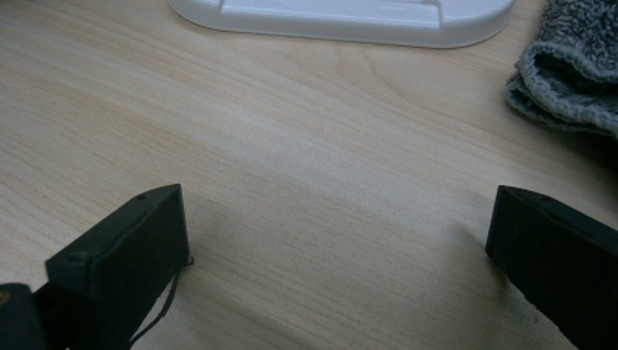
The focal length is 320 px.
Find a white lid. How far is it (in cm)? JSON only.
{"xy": [432, 24], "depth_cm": 13.0}
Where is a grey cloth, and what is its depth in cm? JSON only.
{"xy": [563, 83], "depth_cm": 10.3}
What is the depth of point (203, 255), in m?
0.097
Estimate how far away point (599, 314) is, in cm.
5.9
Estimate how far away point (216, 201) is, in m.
0.106
